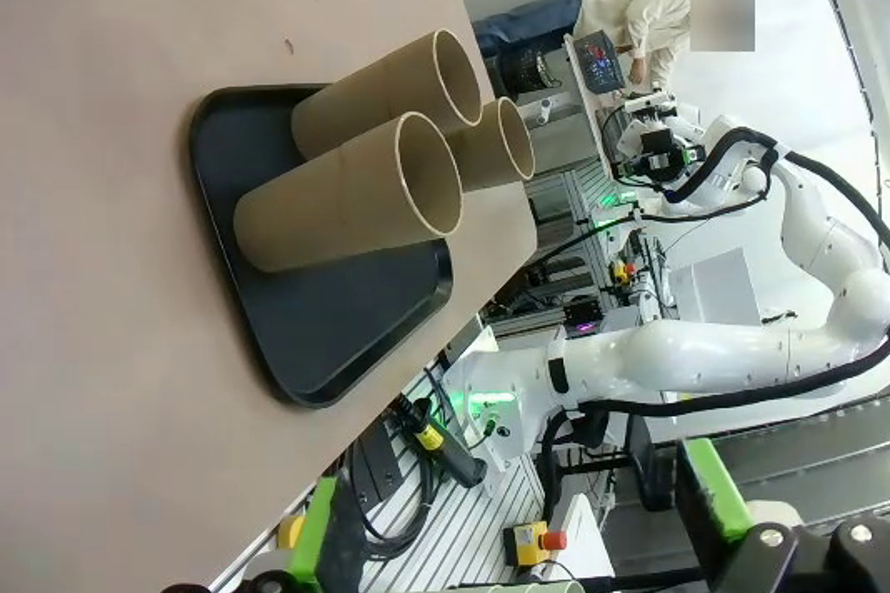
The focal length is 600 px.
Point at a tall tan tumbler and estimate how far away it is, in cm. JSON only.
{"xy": [379, 192], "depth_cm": 35.9}
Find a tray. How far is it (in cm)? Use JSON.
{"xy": [324, 322], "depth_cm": 49.0}
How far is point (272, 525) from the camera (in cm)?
37.1
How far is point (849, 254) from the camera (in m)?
0.87
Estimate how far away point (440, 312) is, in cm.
69.7
